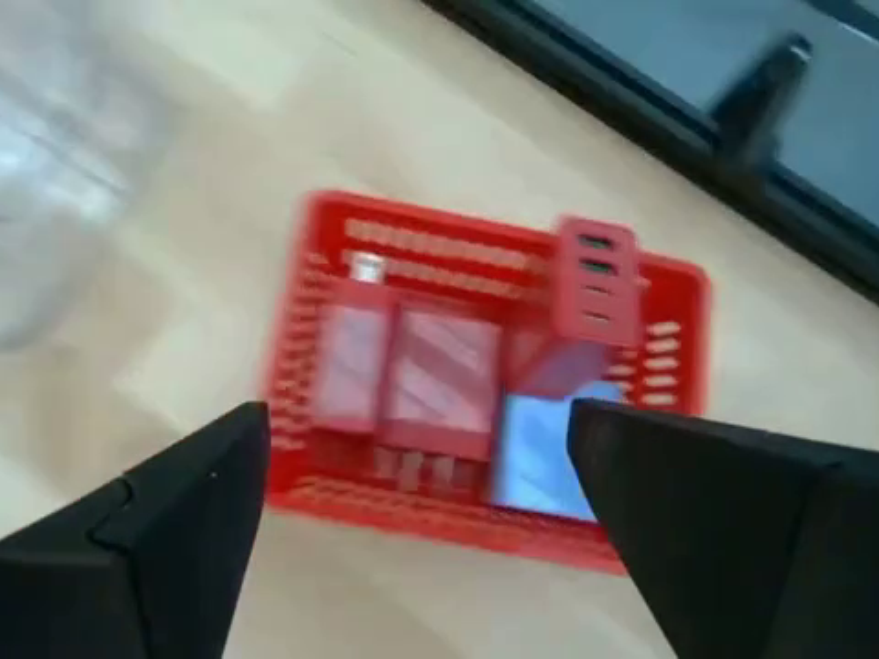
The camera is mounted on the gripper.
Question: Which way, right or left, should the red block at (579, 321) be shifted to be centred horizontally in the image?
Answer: Left.

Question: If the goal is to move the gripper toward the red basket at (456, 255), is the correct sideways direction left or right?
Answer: Right.

